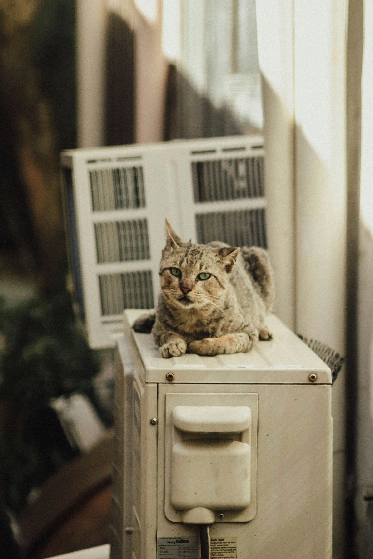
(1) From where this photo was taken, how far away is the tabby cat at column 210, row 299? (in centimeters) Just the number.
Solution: 152.7
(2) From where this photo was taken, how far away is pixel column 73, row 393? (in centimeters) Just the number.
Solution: 293.1
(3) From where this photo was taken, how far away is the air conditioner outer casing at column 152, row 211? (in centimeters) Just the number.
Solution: 196.7
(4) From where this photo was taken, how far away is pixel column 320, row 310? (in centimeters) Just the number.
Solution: 179.3
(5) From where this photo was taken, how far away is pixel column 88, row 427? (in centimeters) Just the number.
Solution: 287.4
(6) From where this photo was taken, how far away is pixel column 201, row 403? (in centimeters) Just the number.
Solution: 142.8
